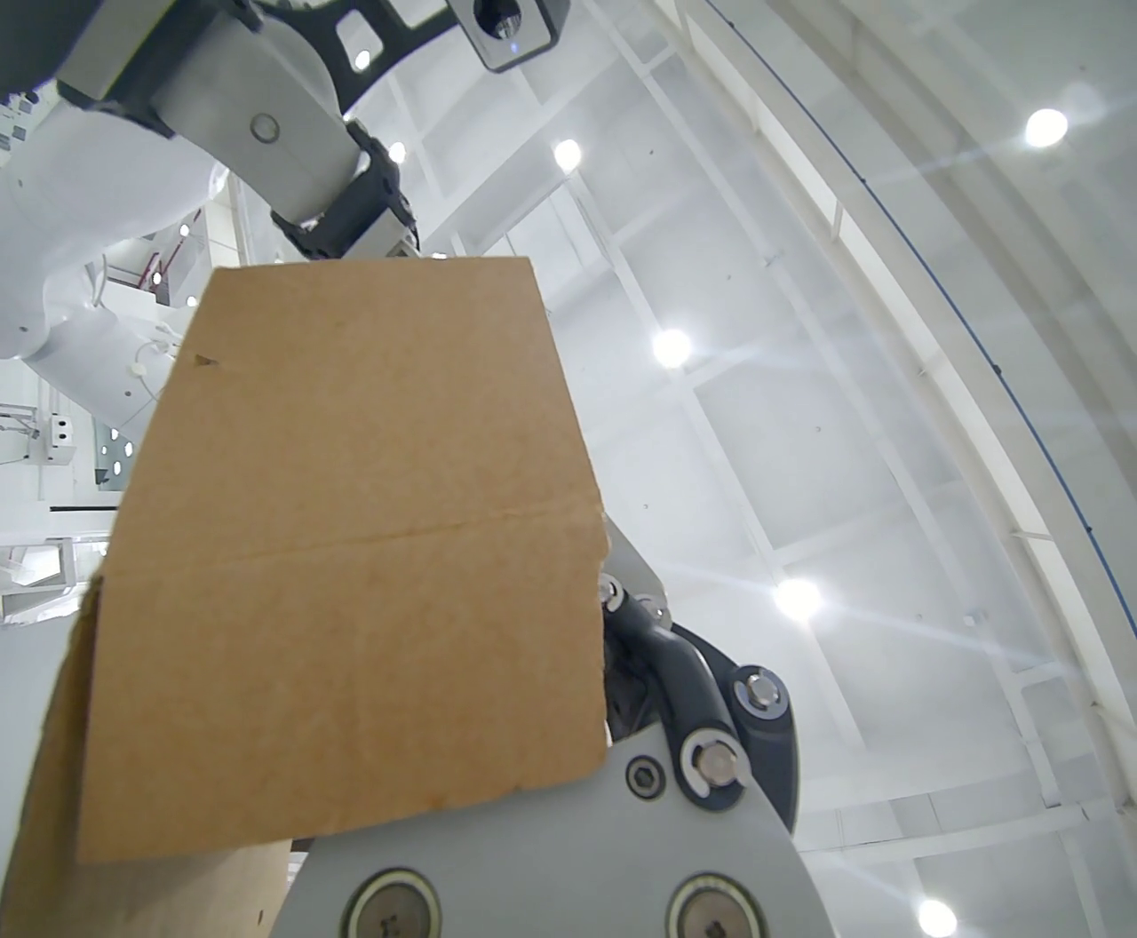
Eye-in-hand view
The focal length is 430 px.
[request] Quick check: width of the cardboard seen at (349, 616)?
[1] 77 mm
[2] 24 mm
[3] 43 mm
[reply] [1] 77 mm
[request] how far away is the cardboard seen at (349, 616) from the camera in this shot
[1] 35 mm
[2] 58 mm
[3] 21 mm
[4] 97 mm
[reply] [2] 58 mm
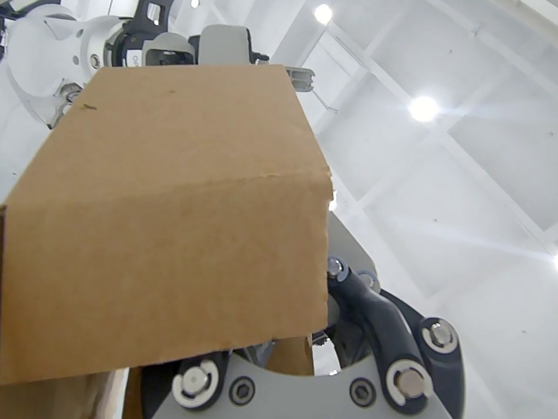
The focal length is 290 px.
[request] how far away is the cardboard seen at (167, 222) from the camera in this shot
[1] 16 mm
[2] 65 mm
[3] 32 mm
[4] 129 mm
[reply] [2] 65 mm
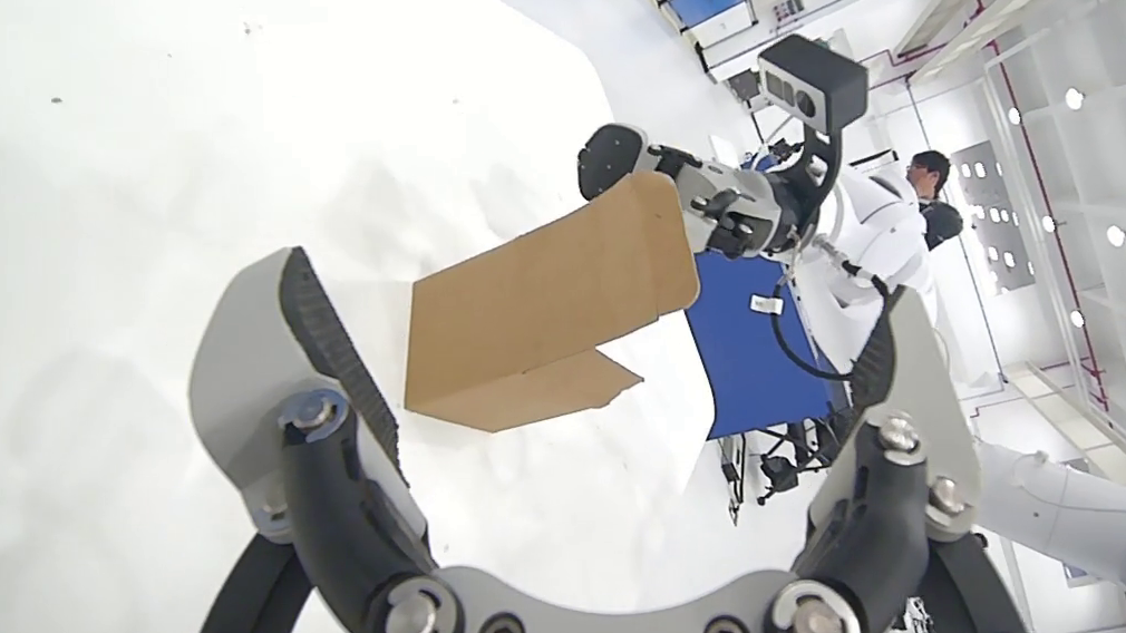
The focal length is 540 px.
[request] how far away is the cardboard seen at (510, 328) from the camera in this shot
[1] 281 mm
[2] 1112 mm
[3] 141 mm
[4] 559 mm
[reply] [1] 281 mm
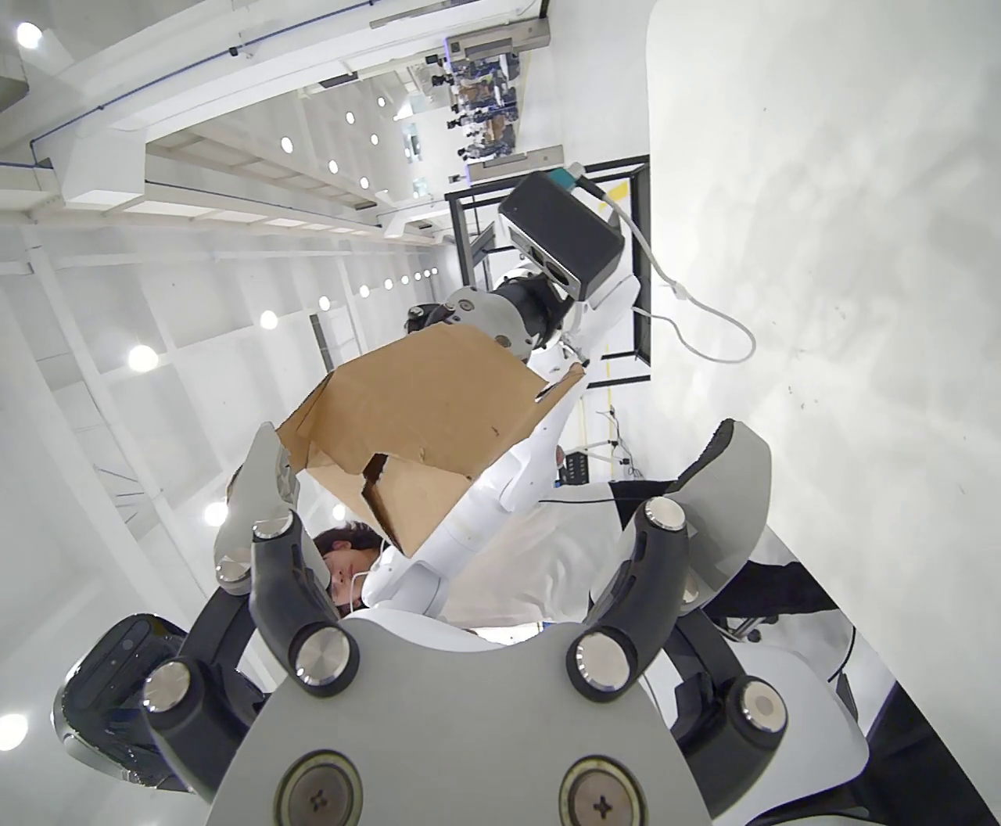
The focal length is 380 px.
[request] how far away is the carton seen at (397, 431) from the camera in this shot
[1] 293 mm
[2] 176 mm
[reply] [2] 176 mm
